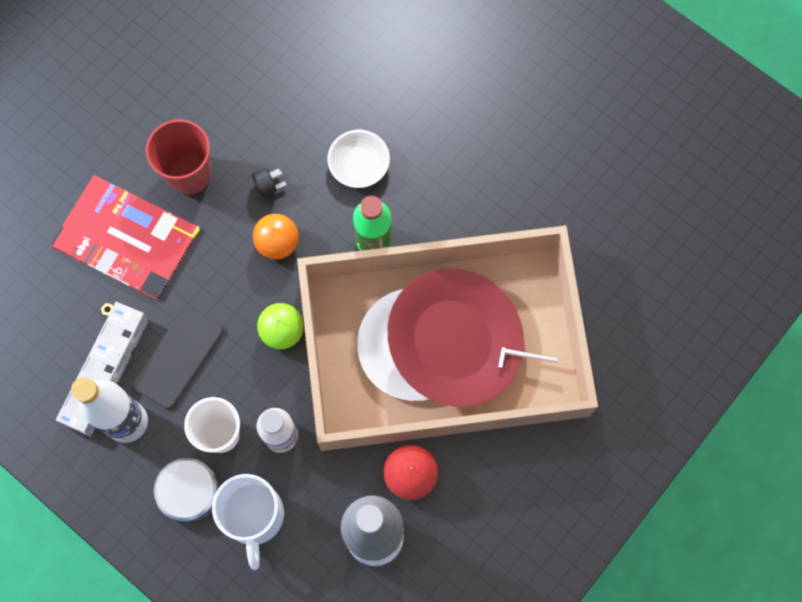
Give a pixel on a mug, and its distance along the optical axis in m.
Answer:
(248, 512), 1.625 m

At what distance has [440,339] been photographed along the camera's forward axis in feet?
5.44

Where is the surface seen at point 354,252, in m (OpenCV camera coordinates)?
(-0.065, -0.067, 1.651)

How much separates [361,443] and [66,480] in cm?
41.3

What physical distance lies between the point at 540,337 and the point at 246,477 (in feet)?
1.52

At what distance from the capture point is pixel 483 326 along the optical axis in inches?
66.14

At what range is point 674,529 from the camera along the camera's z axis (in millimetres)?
2390

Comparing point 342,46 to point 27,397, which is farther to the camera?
point 342,46

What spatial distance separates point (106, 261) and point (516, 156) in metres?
0.62

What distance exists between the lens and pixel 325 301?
1.71 m

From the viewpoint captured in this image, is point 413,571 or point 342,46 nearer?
point 413,571

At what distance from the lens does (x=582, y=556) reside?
161.2 centimetres

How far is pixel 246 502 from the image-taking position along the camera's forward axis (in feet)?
5.34

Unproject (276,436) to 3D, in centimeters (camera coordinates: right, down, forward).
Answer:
(-16.4, 17.8, 156.0)

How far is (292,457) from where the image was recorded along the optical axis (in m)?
1.65

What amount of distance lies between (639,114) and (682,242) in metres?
0.21

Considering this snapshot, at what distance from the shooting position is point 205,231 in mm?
1740
